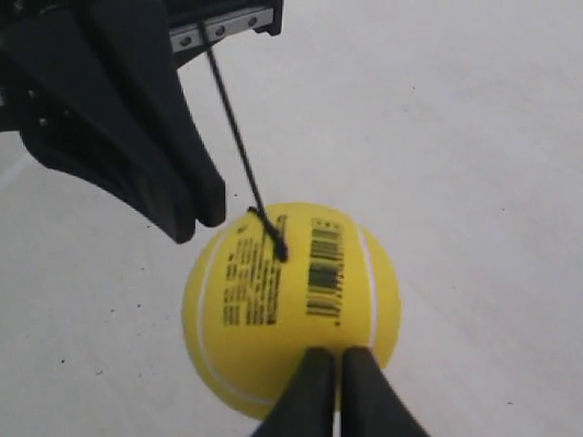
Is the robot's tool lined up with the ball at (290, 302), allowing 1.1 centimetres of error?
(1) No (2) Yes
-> 1
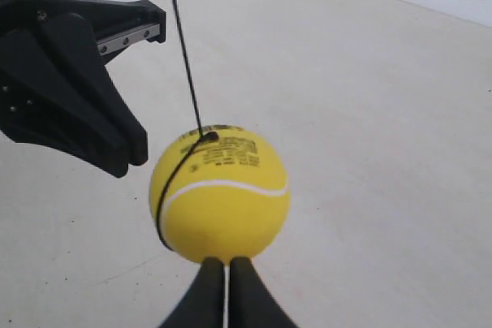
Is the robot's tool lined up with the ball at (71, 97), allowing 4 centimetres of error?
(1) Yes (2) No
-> 2
